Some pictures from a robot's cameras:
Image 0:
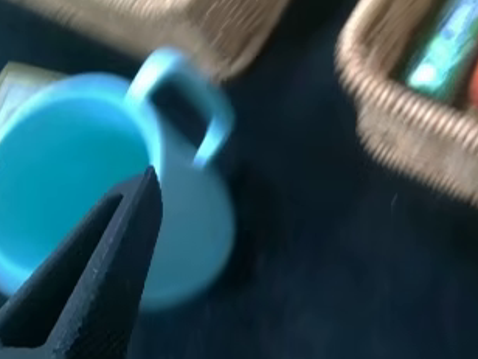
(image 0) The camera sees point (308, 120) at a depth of 27 centimeters.
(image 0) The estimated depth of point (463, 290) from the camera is 21 centimeters.
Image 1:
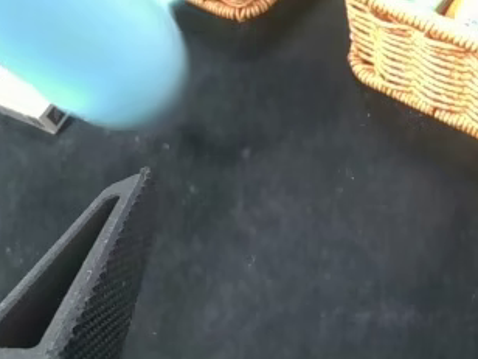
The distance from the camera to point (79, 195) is 31 centimeters.
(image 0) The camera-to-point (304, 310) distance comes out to 24 centimeters.
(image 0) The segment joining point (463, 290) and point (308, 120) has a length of 12 centimeters.
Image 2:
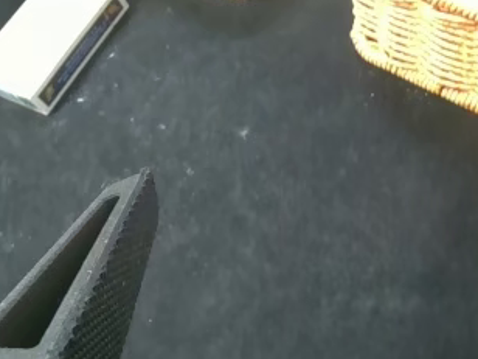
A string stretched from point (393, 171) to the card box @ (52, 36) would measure 23 centimeters.
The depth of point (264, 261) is 24 centimeters.
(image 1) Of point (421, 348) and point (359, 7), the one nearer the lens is point (421, 348).
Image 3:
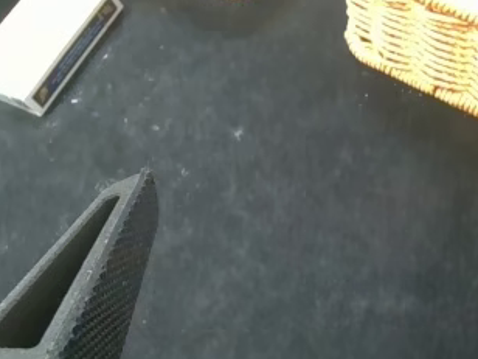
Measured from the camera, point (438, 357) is 20 centimeters away.
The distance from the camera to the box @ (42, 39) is 34 centimeters.
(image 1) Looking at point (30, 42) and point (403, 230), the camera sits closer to point (30, 42).
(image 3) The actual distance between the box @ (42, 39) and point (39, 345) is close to 29 centimeters.
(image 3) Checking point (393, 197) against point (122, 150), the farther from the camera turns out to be point (122, 150).
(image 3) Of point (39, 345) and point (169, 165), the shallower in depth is point (39, 345).
